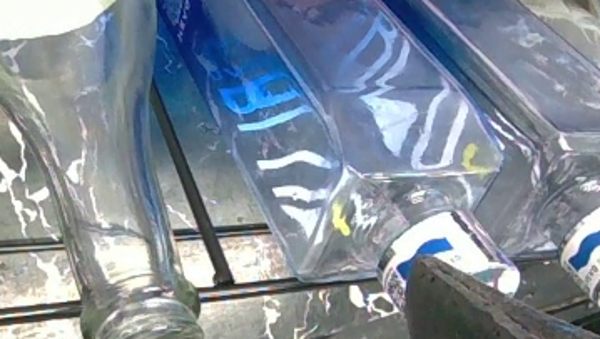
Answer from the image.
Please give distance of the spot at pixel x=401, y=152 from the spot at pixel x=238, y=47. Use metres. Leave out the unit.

0.08

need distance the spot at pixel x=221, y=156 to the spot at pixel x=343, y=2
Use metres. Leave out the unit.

0.19

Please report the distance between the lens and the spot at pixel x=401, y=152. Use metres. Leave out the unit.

0.22

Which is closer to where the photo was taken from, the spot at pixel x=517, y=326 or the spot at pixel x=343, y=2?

spot at pixel x=517, y=326

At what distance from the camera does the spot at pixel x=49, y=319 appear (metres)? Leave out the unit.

0.39

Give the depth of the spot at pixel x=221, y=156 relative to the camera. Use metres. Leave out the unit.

0.44

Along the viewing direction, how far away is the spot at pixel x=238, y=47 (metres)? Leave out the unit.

0.27

